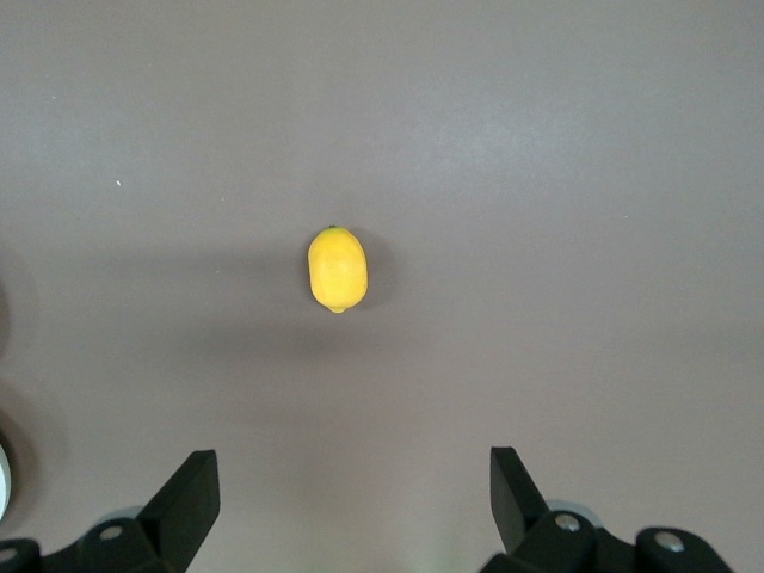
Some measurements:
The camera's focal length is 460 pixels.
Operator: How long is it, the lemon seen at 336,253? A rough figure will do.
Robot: 90 millimetres.
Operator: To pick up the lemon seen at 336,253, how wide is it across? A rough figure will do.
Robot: 59 millimetres.
